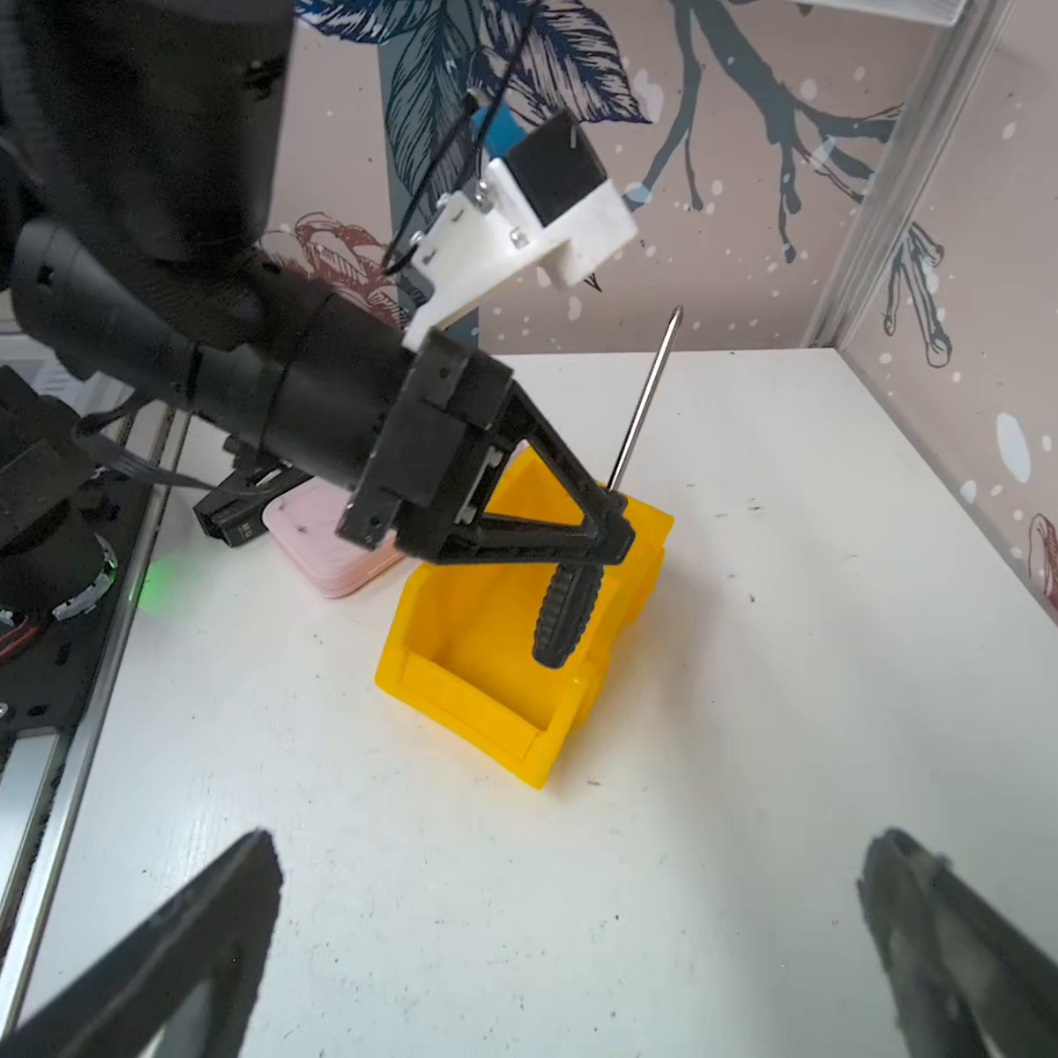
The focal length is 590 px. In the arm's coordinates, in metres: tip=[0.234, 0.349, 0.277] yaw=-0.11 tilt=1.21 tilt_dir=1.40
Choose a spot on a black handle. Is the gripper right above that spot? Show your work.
Black handle: at (569, 600)
Going straight down, the gripper lands at: (482, 1023)
Offset right in the picture ≈ 0.016 m
Offset up in the picture ≈ 0.116 m
Picture right, in the arm's axes = (cos(yaw), sin(yaw)) = (cos(-0.11), sin(-0.11)) = (0.994, -0.110)
Picture up, in the arm's axes = (-sin(yaw), cos(yaw)) = (0.110, 0.994)
Move = offset right × picture right + offset up × picture up = 0.016 × (0.994, -0.110) + 0.116 × (0.110, 0.994) = (0.029, 0.114) m
Goal = tip + move = (0.234, 0.349) + (0.029, 0.114) = (0.263, 0.463) m
Distance to move = √(0.029² + 0.114²) = 0.118 m
Lined up (within 0.02 m)? 0.118 ≥ 0.02, so no
